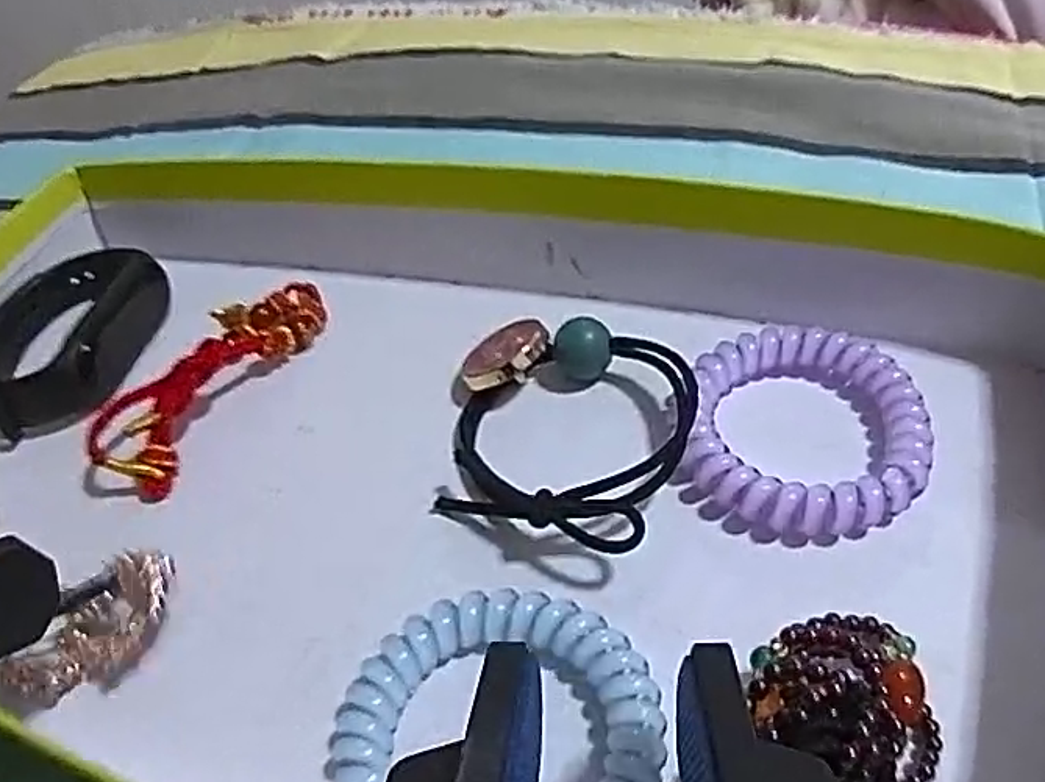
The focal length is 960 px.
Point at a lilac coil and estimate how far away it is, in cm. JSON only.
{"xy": [777, 509], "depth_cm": 16.8}
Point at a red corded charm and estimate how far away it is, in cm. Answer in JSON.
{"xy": [135, 425], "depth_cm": 19.4}
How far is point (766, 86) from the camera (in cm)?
29.8
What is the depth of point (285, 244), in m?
0.25
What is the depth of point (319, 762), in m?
0.15
